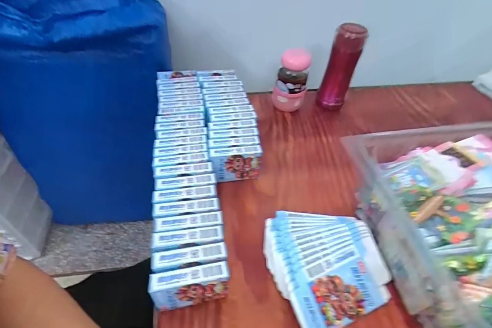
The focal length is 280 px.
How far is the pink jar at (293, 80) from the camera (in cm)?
64.9
